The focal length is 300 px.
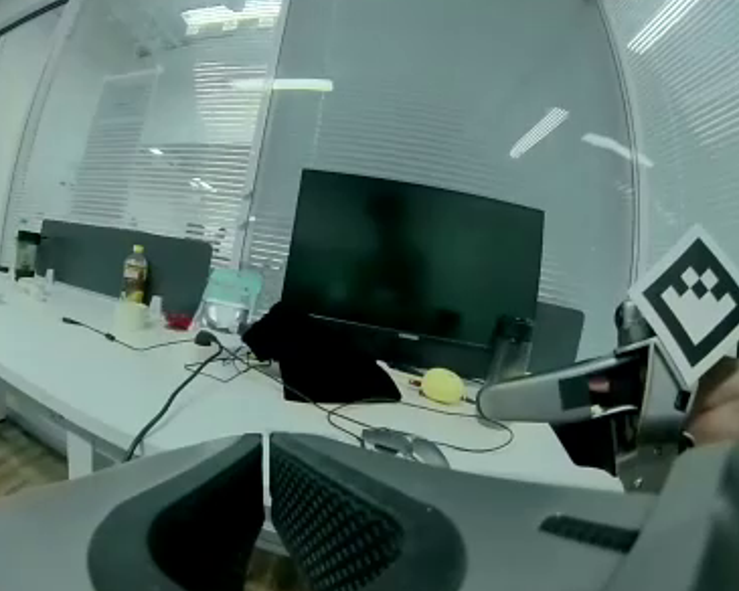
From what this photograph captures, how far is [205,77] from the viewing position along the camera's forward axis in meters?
0.82

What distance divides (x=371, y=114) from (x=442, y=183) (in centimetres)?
29.5

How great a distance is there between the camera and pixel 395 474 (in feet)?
0.27

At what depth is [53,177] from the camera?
0.79 m

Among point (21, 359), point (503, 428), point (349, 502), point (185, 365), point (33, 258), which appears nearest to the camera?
point (349, 502)

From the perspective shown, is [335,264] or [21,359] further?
[335,264]

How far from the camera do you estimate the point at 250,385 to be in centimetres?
47.6

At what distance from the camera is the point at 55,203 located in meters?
0.79

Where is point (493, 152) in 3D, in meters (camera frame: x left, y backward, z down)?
(-0.389, -0.904, -0.418)

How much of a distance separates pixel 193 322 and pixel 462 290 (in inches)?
27.52

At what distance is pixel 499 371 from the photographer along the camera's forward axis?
56.0 centimetres

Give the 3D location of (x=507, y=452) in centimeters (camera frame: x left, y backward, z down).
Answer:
(-22.7, -46.7, 24.0)

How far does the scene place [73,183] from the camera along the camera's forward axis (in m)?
0.80

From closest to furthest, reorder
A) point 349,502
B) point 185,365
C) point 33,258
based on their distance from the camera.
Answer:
1. point 349,502
2. point 185,365
3. point 33,258

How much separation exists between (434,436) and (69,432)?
0.53 metres

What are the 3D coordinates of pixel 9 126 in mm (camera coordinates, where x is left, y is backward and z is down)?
(1777, -728, -939)

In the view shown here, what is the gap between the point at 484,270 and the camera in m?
0.75

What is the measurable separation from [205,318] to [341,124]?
0.71 meters

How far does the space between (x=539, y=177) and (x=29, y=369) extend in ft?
4.21

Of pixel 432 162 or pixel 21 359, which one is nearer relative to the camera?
pixel 21 359

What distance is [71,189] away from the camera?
2.619ft

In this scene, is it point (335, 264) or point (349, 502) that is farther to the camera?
point (335, 264)

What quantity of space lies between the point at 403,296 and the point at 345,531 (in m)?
0.66
